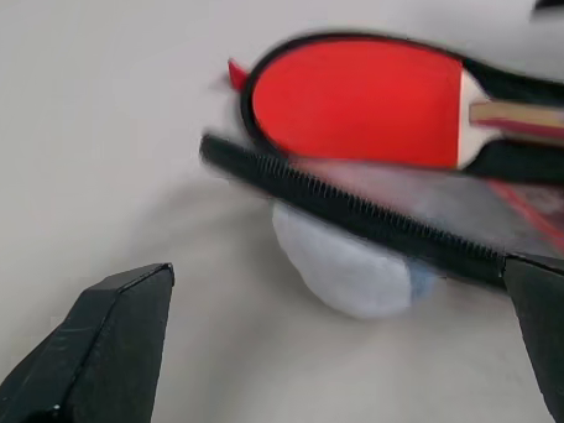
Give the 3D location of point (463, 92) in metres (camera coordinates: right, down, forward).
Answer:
(0.125, -0.082, 0.333)

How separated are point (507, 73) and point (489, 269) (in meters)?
0.29

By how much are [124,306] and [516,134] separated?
0.30m

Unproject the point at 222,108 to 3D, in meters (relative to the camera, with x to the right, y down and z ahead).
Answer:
(-0.038, -0.065, 0.308)

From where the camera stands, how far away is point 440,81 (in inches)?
13.32

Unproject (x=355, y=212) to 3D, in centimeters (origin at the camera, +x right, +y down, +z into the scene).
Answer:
(1.8, 0.0, 11.5)

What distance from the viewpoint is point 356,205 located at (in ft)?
0.38

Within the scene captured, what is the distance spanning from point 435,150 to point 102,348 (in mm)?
269

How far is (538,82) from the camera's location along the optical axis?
0.34 meters

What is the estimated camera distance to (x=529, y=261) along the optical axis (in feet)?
0.30

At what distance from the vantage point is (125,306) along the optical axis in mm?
77

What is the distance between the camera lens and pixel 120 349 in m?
0.07

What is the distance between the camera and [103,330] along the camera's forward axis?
69 mm

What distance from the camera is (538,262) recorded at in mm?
90

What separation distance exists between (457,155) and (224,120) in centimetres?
14.6

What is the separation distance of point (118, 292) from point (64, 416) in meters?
0.02

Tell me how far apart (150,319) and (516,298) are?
7.3cm

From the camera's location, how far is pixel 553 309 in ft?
0.27
